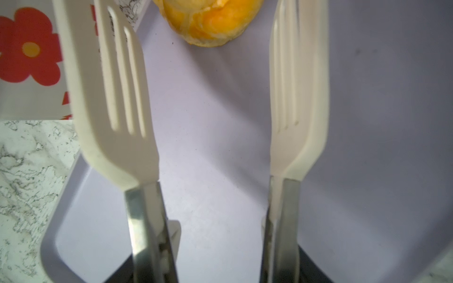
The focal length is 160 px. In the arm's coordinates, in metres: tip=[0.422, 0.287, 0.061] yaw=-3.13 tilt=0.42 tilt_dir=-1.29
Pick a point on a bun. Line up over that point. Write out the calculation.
Bun: pixel (211, 22)
Spot straight below the gripper: (227, 197)
Error right in the image ≈ -0.008 m
Error up in the image ≈ 0.113 m
Image right, in the arm's axes = (cos(yaw), sin(yaw)) = (cos(-3.13), sin(-3.13)) = (-1.000, -0.012)
Image up, in the arm's axes = (-sin(yaw), cos(yaw)) = (0.012, -1.000)
Move = error right · image right + error up · image up = -0.008 · (-1.000, -0.012) + 0.113 · (0.012, -1.000) = (0.009, -0.113) m
Goal = tip + move = (0.422, 0.287) + (0.009, -0.113) = (0.431, 0.174) m
Distance to move = √(0.009² + (-0.113)²) = 0.113 m
Lined up before moving (within 0.02 m)? 0.113 ≥ 0.02, so no
